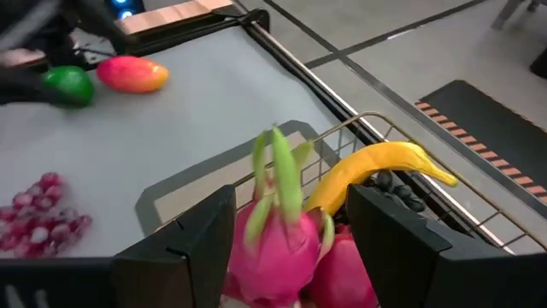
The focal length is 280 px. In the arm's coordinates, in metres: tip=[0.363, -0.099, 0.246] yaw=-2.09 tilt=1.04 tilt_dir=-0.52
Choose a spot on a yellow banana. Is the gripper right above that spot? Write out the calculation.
Yellow banana: at (376, 167)
Going straight down, the gripper lands at: (285, 289)
Error right in the picture ≈ 0.099 m
Error up in the picture ≈ 0.119 m
Picture right, in the arm's axes = (cos(yaw), sin(yaw)) = (cos(-2.09), sin(-2.09)) = (-0.496, -0.868)
Picture up, in the arm's axes = (-sin(yaw), cos(yaw)) = (0.868, -0.496)
Move = error right · picture right + error up · picture up = 0.099 · (-0.496, -0.868) + 0.119 · (0.868, -0.496) = (0.054, -0.145) m
Target = tip + move = (0.363, -0.099) + (0.054, -0.145) = (0.417, -0.244) m
Length of the move = √(0.054² + (-0.145)²) = 0.155 m
Lined up (within 0.02 m)? 0.155 ≥ 0.02, so no
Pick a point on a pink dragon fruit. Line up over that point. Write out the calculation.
Pink dragon fruit: at (278, 249)
Going straight down, the gripper lands at: (285, 289)
Error right in the picture ≈ -0.005 m
Error up in the picture ≈ 0.023 m
Picture right, in the arm's axes = (cos(yaw), sin(yaw)) = (cos(-2.09), sin(-2.09)) = (-0.496, -0.868)
Picture up, in the arm's axes = (-sin(yaw), cos(yaw)) = (0.868, -0.496)
Move = error right · picture right + error up · picture up = -0.005 · (-0.496, -0.868) + 0.023 · (0.868, -0.496) = (0.022, -0.007) m
Target = tip + move = (0.363, -0.099) + (0.022, -0.007) = (0.385, -0.106) m
Length of the move = √(0.022² + (-0.007)²) = 0.023 m
Already lined up (within 0.02 m)? 0.023 ≥ 0.02, so no
